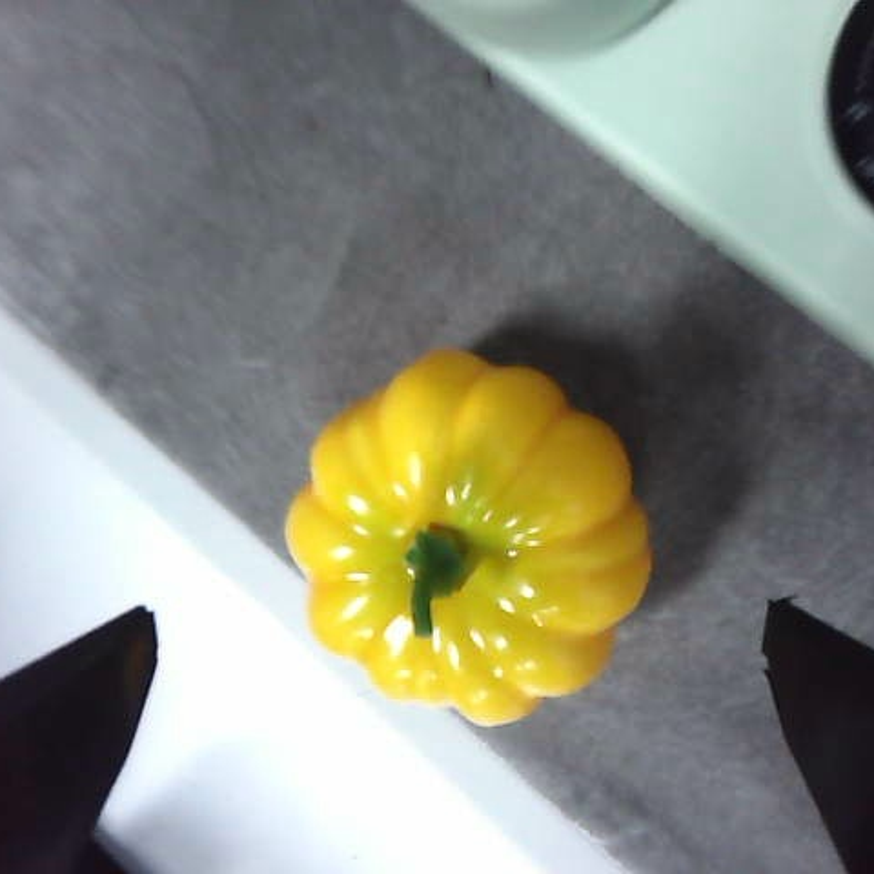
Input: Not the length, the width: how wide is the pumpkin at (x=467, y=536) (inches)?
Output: 3.0 inches
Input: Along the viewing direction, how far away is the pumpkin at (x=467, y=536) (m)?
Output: The pumpkin at (x=467, y=536) sits about 0.170 metres away.
